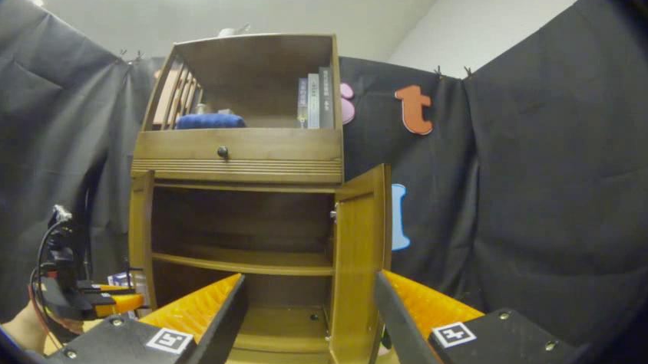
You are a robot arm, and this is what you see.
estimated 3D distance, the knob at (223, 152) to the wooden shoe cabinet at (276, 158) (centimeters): 12.5
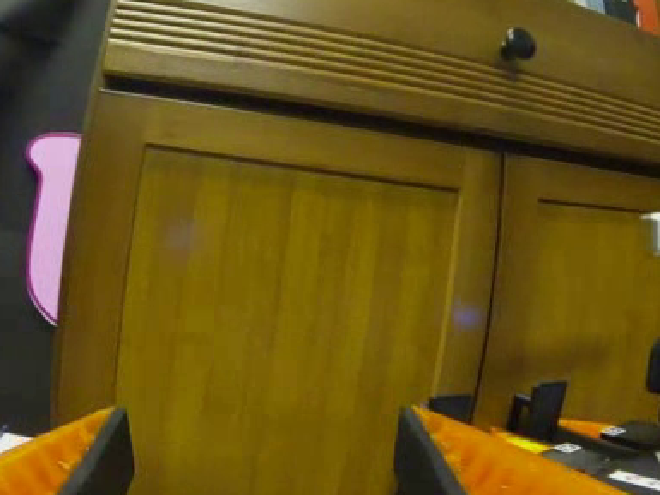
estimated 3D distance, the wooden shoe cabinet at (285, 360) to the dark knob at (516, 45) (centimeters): 28.6
